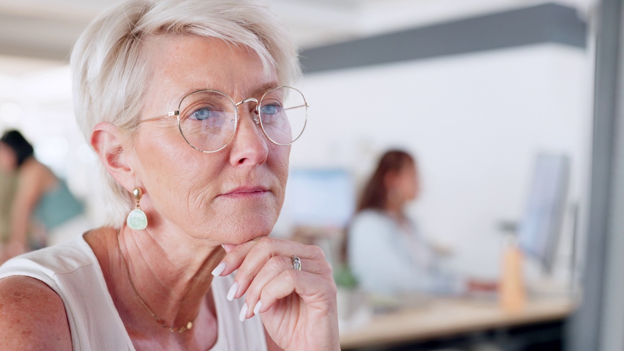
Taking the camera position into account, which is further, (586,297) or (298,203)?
(298,203)

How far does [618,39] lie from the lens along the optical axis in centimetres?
202

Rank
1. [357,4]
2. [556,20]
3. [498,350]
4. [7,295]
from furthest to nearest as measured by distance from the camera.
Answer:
[357,4], [556,20], [498,350], [7,295]

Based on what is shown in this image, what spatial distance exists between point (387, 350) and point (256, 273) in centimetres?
224

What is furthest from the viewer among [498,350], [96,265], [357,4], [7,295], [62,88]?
[62,88]

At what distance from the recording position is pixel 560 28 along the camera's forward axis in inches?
174

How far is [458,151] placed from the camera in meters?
5.03

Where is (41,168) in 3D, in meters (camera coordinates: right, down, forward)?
(-1.91, -0.05, 3.93)

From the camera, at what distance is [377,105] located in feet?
18.5

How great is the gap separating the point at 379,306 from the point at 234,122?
2109 mm

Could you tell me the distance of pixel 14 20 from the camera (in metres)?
4.88

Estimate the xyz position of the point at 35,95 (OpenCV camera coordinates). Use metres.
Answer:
(-3.32, -0.96, 6.68)

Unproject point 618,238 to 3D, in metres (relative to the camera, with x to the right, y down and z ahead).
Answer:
(1.12, 0.23, 2.03)

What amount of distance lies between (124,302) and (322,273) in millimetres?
390

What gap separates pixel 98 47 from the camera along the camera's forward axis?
3.36ft

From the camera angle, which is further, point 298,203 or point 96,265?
point 298,203

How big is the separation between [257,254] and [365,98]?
4831mm

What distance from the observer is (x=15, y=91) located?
6.50 m

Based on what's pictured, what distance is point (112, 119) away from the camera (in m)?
1.04

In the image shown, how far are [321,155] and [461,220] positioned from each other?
177 cm

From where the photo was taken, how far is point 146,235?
111 cm

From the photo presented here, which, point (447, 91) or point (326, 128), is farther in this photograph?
point (326, 128)

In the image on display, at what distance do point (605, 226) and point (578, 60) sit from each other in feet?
9.69
